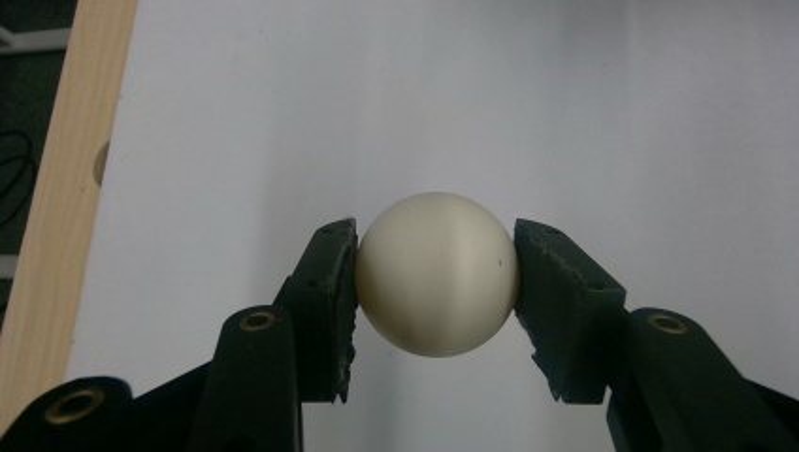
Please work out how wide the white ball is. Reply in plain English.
It's about 33 mm across.
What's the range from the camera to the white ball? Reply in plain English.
The depth is 79 mm.
